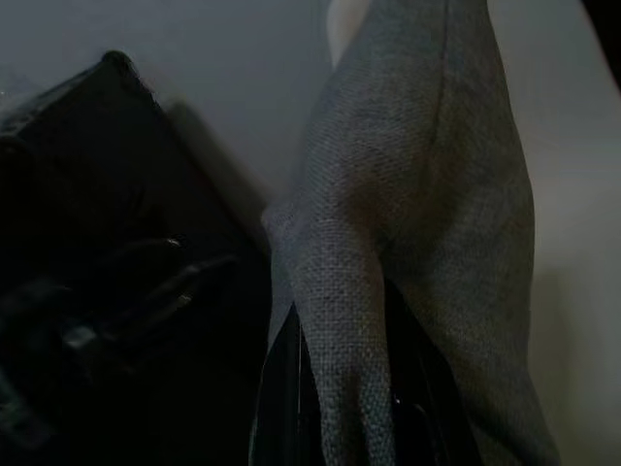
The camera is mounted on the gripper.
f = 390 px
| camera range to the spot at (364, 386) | 2.6 inches |
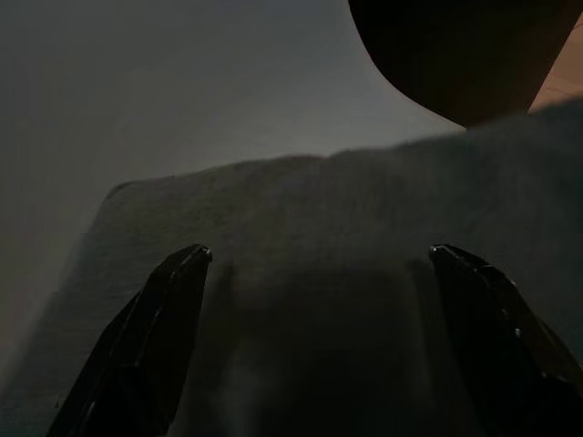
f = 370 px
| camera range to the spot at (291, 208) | 5.8 inches |
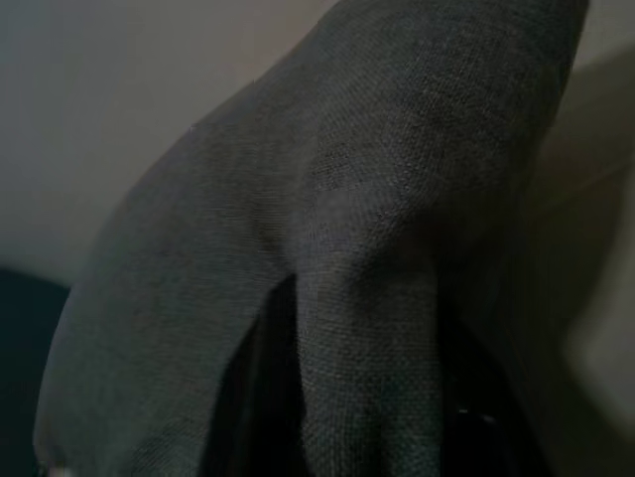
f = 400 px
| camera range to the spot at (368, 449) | 2.5 inches |
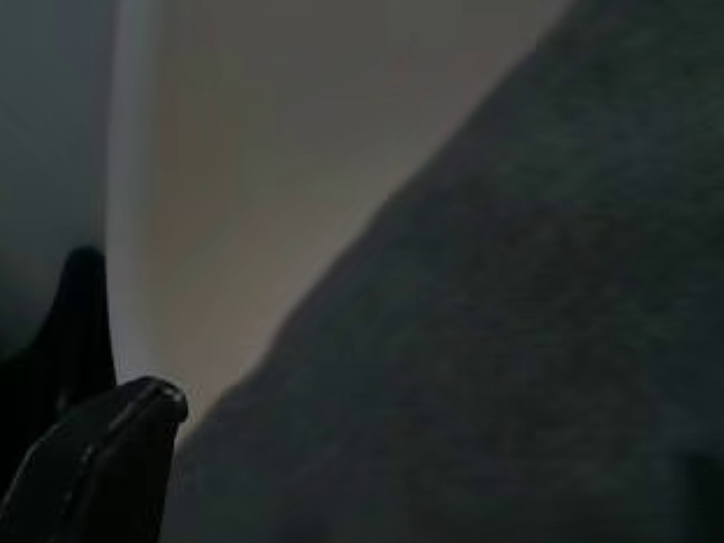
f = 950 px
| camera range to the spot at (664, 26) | 5.7 inches |
